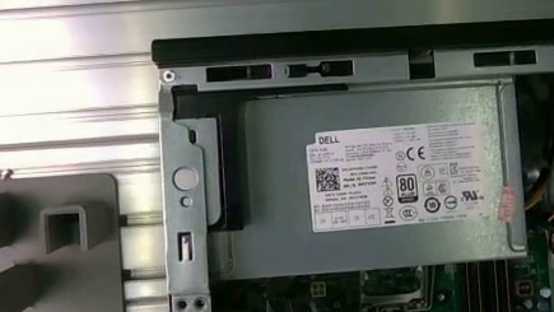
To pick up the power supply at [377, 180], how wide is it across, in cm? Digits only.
7.8
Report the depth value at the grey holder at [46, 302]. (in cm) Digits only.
36.1
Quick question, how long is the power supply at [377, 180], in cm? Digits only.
12.1
